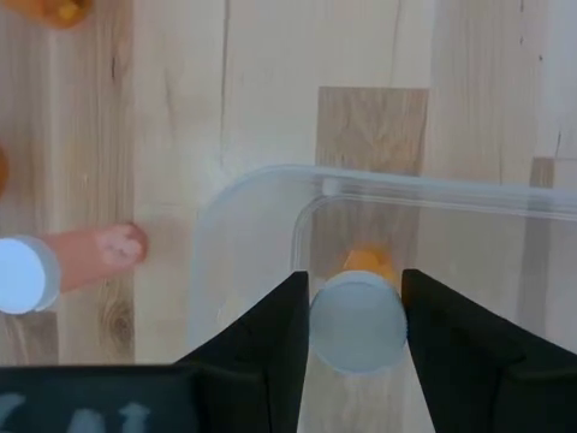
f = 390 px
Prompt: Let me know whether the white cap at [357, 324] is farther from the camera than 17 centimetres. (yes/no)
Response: No.

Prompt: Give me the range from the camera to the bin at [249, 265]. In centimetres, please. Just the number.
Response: 17.8

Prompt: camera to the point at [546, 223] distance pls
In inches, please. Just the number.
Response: 6.0

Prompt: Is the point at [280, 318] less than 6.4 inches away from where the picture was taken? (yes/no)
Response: Yes.

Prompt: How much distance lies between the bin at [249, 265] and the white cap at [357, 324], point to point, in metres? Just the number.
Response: 0.091

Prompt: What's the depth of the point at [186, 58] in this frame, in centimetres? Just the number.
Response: 17.7

